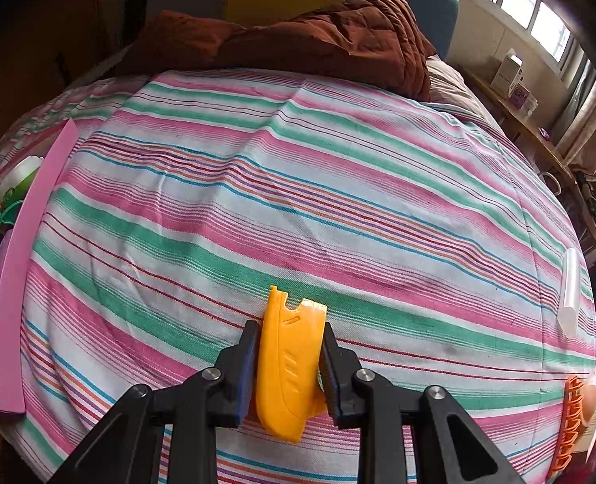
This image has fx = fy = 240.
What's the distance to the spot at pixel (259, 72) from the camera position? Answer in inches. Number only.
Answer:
10.6
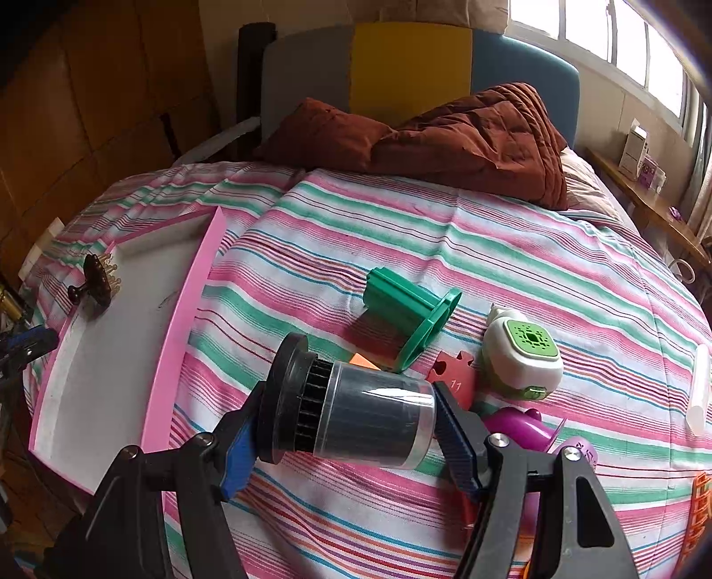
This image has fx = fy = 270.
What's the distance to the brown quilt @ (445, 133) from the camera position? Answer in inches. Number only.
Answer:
12.0
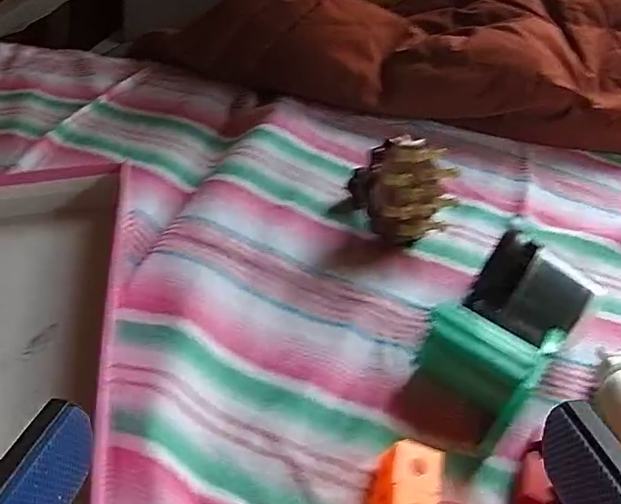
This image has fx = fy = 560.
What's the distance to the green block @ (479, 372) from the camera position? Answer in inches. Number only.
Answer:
9.4
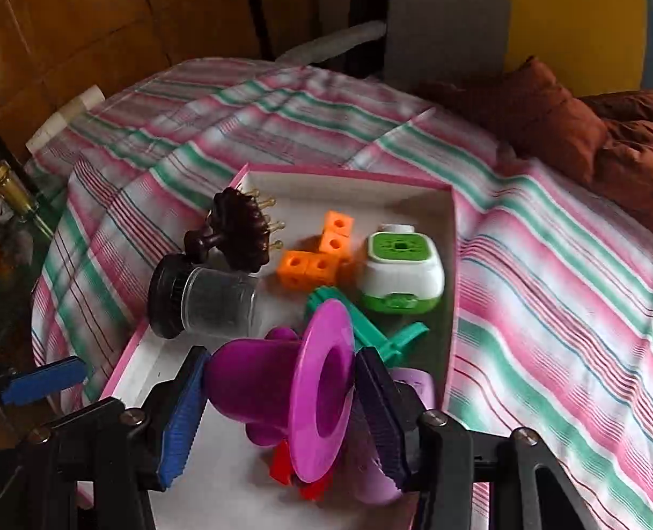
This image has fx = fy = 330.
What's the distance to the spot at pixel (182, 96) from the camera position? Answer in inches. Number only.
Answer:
20.9
